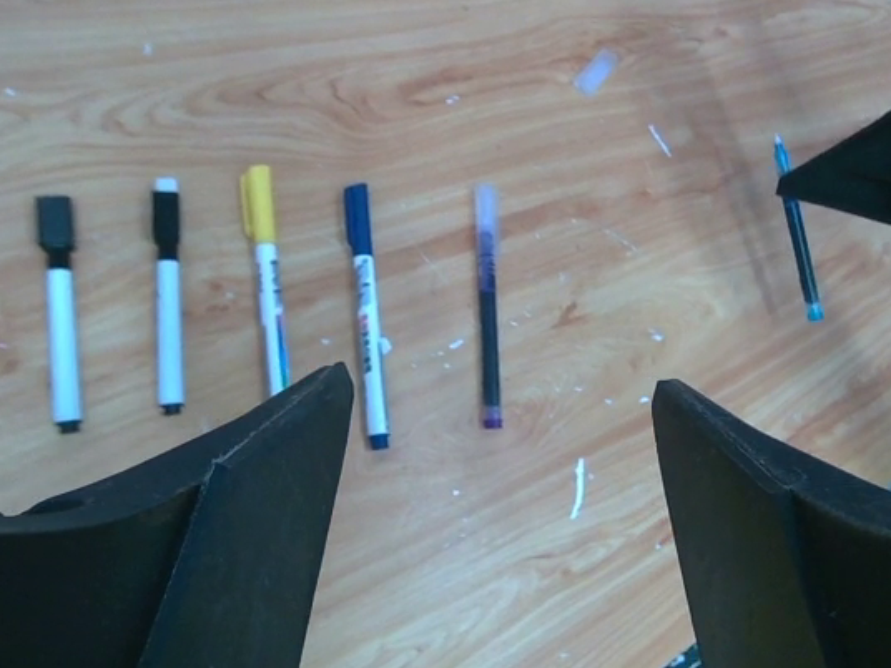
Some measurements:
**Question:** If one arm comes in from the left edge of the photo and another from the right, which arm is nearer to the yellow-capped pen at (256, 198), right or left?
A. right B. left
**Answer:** B

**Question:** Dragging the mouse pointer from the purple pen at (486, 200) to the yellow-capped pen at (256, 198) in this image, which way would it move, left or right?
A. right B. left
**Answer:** B

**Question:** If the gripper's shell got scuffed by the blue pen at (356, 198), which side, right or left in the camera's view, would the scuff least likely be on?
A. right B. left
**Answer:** A

